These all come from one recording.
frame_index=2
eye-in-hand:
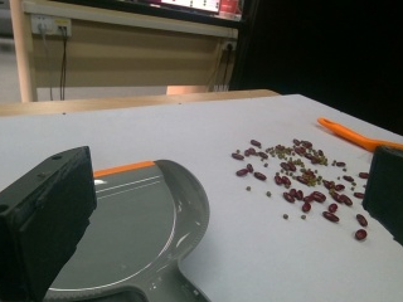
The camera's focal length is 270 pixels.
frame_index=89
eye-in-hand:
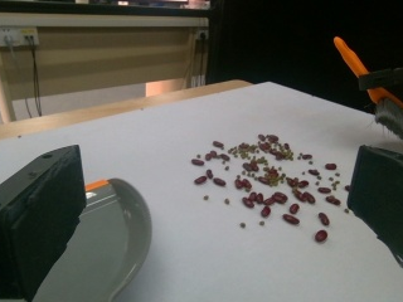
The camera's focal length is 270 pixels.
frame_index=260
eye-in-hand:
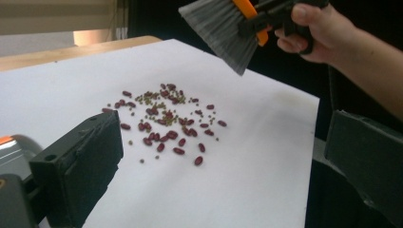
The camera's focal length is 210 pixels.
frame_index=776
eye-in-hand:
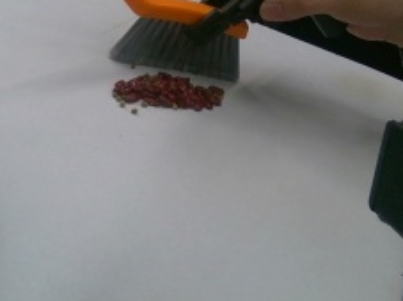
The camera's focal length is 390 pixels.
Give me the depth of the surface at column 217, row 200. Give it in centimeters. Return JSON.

{"value_cm": 27.6}

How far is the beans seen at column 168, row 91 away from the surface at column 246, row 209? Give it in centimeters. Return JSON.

{"value_cm": 14.9}

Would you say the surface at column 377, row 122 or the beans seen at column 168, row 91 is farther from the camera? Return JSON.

{"value": "surface at column 377, row 122"}

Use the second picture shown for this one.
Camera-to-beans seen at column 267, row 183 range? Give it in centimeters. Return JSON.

{"value_cm": 32.6}

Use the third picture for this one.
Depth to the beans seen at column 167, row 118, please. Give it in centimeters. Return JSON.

{"value_cm": 33.7}

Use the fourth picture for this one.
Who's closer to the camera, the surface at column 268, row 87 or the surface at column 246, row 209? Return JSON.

{"value": "surface at column 246, row 209"}

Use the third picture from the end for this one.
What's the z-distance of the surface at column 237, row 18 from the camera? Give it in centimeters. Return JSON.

{"value_cm": 138.8}

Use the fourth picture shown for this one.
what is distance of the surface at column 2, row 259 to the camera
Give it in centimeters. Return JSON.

{"value_cm": 18.7}

